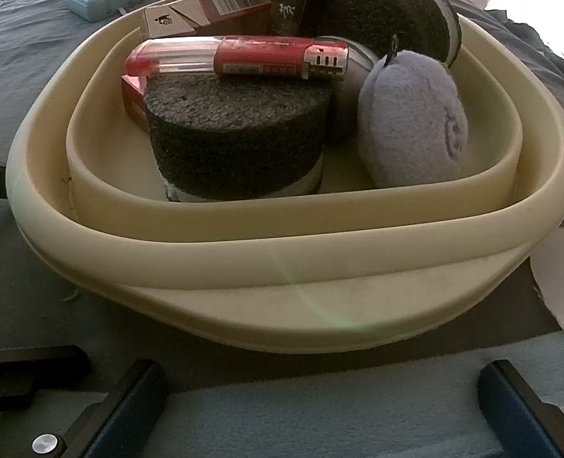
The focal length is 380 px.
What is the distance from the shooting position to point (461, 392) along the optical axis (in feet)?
0.345

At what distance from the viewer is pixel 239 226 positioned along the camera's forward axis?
0.101 metres

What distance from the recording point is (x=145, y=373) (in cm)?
9.9

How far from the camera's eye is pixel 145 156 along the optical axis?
0.521ft

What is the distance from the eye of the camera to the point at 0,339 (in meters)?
0.125

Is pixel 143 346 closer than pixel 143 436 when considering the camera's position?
No

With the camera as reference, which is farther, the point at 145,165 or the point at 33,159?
the point at 145,165

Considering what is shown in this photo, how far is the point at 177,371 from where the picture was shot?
11.8 cm

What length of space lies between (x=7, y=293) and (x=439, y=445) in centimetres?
18.1

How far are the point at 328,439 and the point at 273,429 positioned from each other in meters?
0.017

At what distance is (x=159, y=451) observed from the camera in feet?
0.323

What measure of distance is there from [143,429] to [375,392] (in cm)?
7.1

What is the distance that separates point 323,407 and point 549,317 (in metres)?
0.092

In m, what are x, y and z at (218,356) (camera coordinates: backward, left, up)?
(-0.121, 0.022, -0.042)

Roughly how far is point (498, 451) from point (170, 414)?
4.10 inches

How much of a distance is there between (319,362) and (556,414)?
0.075 metres

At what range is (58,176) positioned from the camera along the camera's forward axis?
0.124 m

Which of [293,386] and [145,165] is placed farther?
[145,165]

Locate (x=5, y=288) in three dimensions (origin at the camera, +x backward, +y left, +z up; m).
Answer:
(-0.141, 0.127, -0.023)

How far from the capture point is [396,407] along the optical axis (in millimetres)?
106

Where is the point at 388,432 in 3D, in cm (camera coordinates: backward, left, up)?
(-10.1, -3.1, -6.1)
